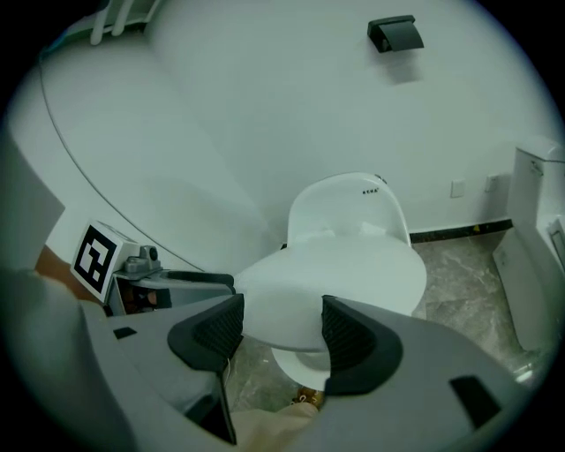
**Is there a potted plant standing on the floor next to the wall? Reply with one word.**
No

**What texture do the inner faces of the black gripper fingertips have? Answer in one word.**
Ridged

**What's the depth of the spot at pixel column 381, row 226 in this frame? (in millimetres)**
357 mm.

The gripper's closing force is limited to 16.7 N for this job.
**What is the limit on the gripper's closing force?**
16.7 N

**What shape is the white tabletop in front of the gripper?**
The tabletop is rounded, looking like an oval from this angle.

